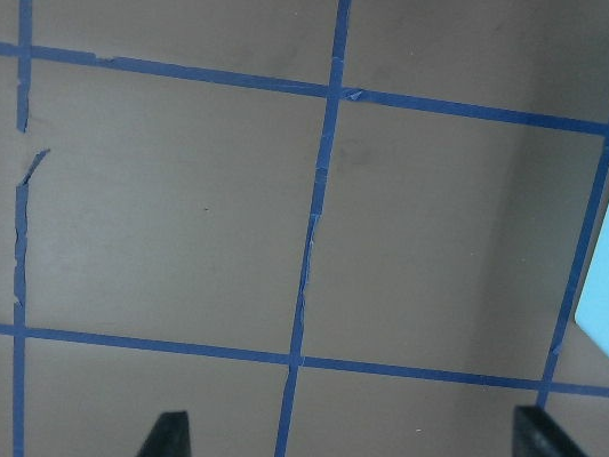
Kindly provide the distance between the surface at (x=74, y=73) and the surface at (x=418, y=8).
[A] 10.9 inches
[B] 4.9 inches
A
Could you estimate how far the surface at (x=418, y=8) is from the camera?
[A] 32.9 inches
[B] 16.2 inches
B
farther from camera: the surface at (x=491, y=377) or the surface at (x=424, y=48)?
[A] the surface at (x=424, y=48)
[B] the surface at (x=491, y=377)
B
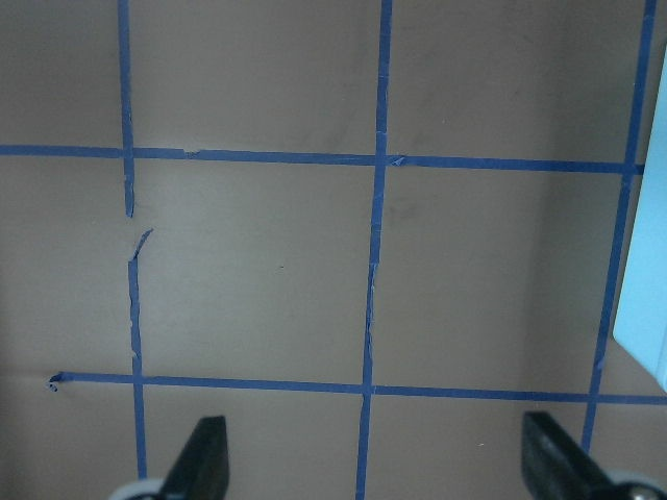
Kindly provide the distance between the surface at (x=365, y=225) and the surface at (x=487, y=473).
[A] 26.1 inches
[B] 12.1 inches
B
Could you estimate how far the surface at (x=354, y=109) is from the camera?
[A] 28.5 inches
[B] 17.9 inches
B
